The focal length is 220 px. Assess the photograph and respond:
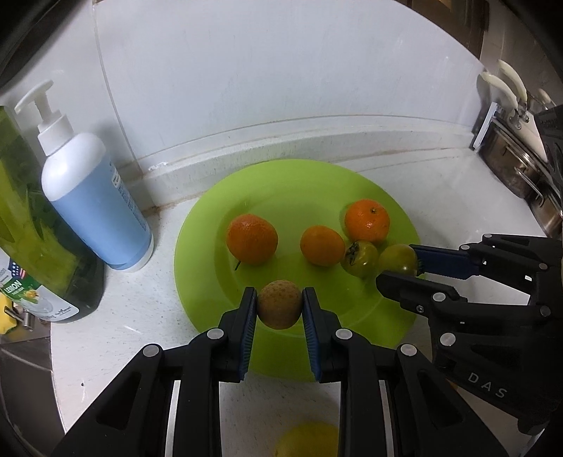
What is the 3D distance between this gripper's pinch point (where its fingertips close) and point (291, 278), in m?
0.044

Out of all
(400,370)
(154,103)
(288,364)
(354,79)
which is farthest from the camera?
(354,79)

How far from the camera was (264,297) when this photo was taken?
10.9 centimetres

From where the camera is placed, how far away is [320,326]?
0.085 meters

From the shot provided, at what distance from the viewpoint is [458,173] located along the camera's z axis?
0.292 meters

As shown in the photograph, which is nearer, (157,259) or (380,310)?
(380,310)

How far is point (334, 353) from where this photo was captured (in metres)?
0.072

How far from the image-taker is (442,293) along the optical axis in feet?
0.270

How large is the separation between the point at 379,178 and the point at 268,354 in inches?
9.85

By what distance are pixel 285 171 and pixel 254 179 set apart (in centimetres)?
3.6

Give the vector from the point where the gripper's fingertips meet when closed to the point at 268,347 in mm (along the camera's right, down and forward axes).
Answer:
(-6, 38, 2)

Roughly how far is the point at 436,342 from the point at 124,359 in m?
0.216

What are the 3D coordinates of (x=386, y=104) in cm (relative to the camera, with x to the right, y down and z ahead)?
(15.7, -19.4, 24.0)

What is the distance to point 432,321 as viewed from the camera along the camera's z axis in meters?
0.075

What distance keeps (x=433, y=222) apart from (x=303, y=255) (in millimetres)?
182

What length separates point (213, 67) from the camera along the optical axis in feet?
0.471

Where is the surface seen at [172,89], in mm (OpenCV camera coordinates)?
(-97, -137, 145)

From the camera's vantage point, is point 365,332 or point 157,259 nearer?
point 365,332

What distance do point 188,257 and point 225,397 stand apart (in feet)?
0.378

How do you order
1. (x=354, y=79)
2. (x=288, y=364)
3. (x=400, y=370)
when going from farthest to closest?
(x=354, y=79), (x=288, y=364), (x=400, y=370)

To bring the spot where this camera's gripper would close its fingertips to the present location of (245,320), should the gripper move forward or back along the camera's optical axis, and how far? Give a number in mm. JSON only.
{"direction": "back", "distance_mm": 41}

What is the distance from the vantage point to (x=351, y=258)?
16.0 centimetres

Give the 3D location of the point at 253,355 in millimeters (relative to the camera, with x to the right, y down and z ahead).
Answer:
(-16, 77, 127)

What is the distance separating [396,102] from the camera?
23.9cm

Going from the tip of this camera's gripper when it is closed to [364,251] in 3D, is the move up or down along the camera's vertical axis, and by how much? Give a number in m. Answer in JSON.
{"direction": "up", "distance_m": 0.025}

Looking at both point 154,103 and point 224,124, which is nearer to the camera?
point 154,103

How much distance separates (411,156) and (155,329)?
0.426 meters
